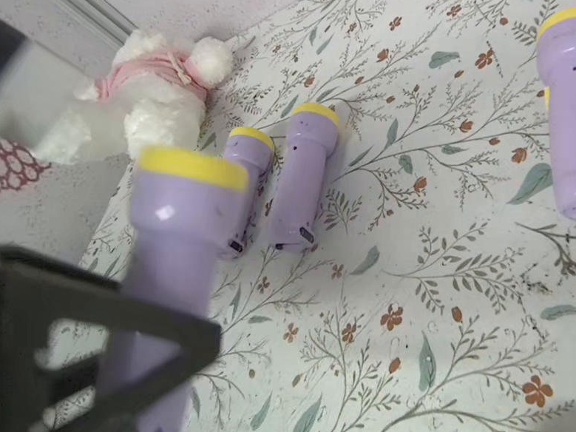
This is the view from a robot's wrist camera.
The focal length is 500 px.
Input: Camera distance of the spot at pixel x=341, y=20, in millimeters? No need to be exact.
Output: 567
Input: Which is closest to the camera between the spot at pixel x=378, y=288 and the spot at pixel x=80, y=201?
Output: spot at pixel x=378, y=288
Input: Let me know the depth of the spot at pixel x=247, y=58. In millimeters, please. No need to be exact.
Output: 711
Input: Along the viewing direction, how far away is the spot at pixel x=46, y=348, in millimeters? No need to be exact.
Output: 168
Input: Estimate depth: the spot at pixel x=94, y=140. In millimeters, please. No need to be exact.
Output: 590
